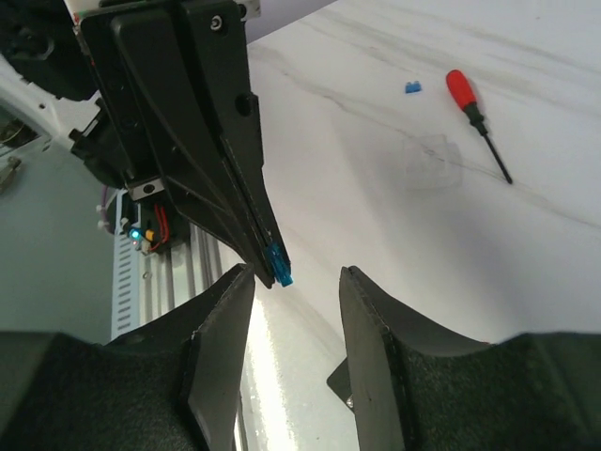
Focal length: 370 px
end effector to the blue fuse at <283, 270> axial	0.5 in
